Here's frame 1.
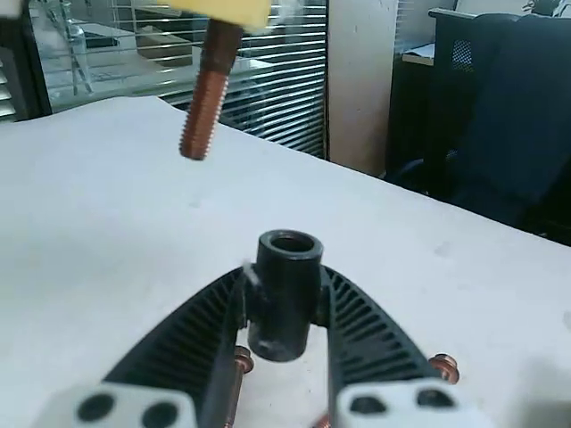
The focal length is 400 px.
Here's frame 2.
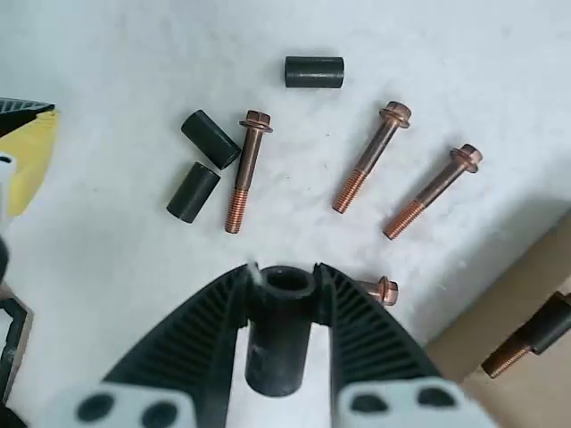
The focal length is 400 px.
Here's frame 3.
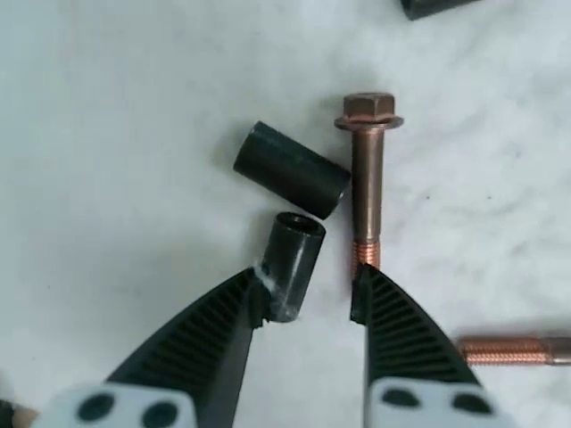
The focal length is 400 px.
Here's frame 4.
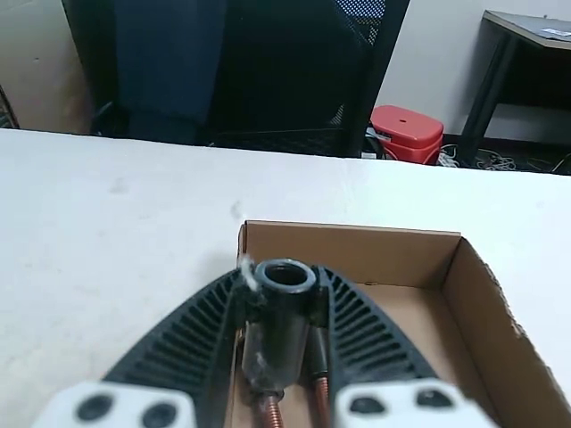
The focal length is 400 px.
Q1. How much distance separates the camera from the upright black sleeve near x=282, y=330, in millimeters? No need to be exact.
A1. 120 mm

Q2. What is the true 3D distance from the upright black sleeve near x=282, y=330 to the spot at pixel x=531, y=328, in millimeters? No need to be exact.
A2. 248 mm

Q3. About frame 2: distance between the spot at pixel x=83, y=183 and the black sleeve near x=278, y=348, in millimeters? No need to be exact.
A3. 184 mm

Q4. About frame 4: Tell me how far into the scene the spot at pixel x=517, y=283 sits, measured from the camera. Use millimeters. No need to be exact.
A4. 327 mm

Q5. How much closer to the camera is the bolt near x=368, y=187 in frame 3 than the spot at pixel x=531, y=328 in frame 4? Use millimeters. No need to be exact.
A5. 156 mm

